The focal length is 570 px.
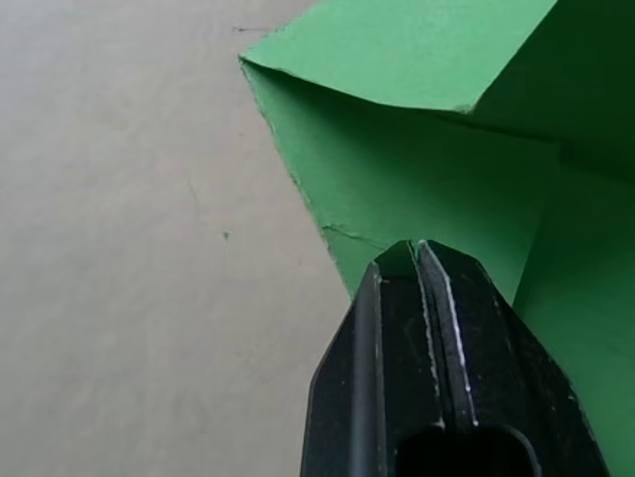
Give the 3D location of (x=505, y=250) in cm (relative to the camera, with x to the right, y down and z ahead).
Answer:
(3.5, 0.2, 10.4)

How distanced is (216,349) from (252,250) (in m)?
0.02

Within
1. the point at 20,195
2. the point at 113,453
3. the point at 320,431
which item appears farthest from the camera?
the point at 20,195

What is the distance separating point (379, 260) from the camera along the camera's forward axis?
0.09m

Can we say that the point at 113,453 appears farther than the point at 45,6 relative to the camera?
No

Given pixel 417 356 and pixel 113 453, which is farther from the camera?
pixel 113 453

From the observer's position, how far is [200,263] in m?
0.11

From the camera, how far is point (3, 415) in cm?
9.5

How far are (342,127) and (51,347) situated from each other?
0.07 m

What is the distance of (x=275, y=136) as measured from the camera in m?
0.12

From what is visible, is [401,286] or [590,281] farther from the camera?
[590,281]

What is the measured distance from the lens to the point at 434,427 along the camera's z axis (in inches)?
2.25

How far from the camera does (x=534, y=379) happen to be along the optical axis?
0.06m

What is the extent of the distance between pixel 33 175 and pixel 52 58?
3.1 centimetres

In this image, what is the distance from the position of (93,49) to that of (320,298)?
0.259ft

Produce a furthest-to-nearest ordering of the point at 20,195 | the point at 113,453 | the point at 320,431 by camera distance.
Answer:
the point at 20,195 → the point at 113,453 → the point at 320,431

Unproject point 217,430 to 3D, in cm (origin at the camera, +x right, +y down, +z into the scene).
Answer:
(-1.6, 3.0, 9.3)

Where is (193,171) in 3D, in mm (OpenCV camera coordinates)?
(-24, -13, 116)

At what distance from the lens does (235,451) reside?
0.09 meters

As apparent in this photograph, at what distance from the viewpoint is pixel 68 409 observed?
9.5 centimetres

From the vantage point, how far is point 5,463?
0.09m

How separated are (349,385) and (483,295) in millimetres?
22

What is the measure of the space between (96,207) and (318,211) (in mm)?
42
